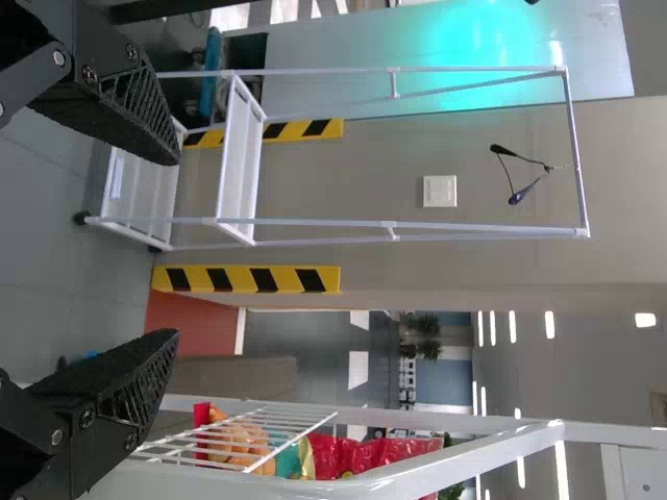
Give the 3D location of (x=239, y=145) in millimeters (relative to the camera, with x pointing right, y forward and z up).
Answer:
(-337, 1473, 363)

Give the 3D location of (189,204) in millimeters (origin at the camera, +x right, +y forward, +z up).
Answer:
(-612, 1745, 177)

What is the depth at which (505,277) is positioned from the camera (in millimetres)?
1377

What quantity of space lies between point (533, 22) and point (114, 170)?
1.705 m

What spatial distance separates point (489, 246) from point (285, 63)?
47.88 inches

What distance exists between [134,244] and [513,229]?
1.370m

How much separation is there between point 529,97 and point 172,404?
1.613 m

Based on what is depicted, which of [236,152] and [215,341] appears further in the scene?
[215,341]

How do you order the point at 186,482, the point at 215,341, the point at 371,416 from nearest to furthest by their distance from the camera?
the point at 186,482 < the point at 371,416 < the point at 215,341

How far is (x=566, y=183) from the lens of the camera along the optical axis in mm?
1414

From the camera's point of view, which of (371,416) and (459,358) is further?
(459,358)

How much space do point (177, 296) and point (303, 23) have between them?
140.6cm

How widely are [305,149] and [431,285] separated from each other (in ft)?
2.471

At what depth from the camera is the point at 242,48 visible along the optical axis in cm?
196.9

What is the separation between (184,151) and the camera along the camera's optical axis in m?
1.812

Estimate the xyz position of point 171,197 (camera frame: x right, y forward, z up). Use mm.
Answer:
(-674, 1708, 204)

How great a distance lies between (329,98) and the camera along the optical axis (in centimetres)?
174.7

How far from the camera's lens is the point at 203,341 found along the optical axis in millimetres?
2120

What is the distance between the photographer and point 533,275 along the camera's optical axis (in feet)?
4.454

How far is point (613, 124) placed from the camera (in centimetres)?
143.6

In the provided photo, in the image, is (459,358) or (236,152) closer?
(236,152)

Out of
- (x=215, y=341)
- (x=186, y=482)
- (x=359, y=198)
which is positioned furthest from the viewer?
(x=215, y=341)

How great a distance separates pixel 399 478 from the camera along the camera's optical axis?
197mm
